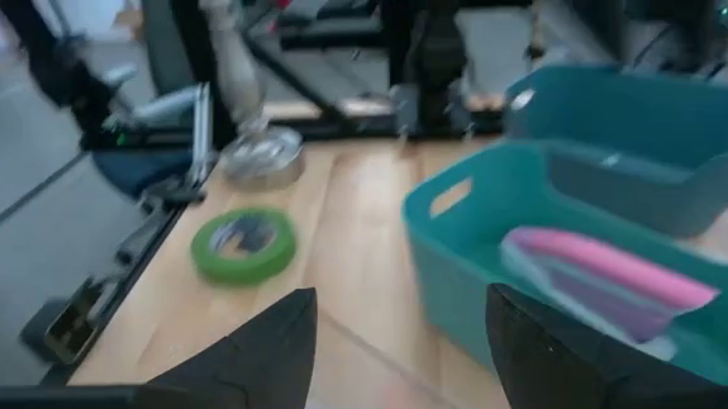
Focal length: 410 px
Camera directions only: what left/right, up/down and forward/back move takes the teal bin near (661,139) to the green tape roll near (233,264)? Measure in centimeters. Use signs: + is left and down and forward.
(54.1, 15.8, -9.7)
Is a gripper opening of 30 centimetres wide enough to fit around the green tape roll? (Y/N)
Y
